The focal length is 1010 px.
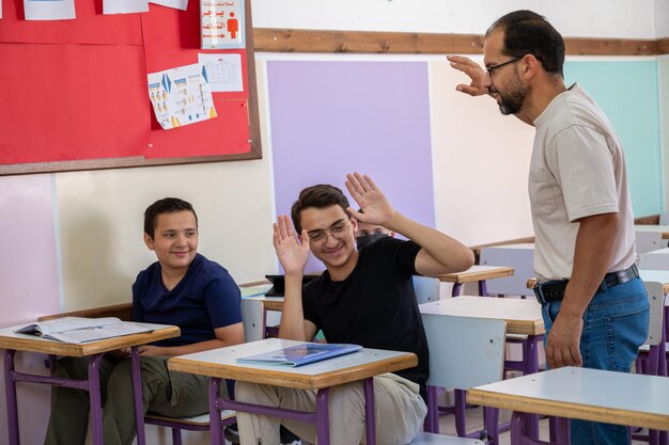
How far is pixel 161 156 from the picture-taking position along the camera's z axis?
14.0ft

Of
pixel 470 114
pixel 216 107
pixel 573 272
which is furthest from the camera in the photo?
pixel 470 114

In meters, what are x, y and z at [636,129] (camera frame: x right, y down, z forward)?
(2.00, -0.62, 6.73)

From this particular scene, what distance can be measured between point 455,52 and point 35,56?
8.23 ft

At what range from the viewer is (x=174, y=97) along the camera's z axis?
14.1 ft

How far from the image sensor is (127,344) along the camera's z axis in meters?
3.39

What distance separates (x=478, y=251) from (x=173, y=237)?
7.30 feet

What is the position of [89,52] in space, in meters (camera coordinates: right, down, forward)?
(-0.98, -0.68, 4.04)

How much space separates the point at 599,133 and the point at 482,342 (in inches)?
31.9

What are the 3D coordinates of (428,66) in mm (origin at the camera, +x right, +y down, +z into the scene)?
(502, -838, 5445)

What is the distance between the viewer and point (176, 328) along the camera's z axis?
358 centimetres

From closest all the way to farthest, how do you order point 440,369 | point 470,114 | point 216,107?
point 440,369 < point 216,107 < point 470,114

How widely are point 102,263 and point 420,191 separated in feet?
6.35

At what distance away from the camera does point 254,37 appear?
4645 millimetres

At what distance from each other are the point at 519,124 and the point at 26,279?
314 centimetres

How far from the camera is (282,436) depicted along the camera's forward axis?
3.01m

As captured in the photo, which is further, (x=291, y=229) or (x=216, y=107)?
(x=216, y=107)

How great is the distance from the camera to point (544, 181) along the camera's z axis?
2482mm

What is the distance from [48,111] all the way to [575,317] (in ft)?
7.84

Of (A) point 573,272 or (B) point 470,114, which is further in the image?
(B) point 470,114

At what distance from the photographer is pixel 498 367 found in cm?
292

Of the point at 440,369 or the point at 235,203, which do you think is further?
the point at 235,203

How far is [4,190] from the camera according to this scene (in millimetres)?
3826
